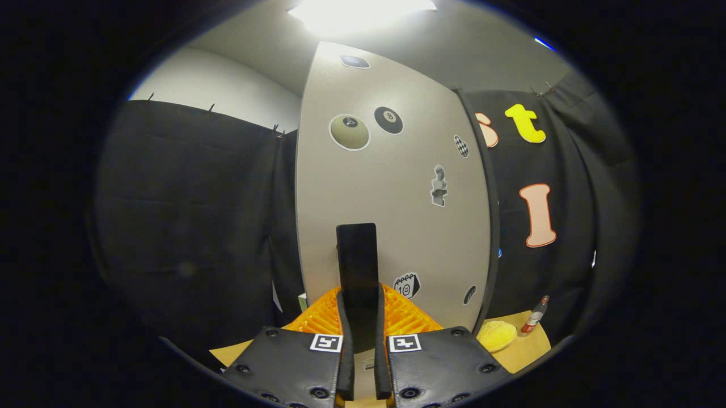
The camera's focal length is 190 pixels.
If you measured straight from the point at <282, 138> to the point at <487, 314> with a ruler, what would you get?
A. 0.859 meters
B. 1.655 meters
B
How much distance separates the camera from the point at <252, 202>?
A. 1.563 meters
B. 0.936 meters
B
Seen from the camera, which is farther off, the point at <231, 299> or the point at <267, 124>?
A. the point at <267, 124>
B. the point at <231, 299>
A
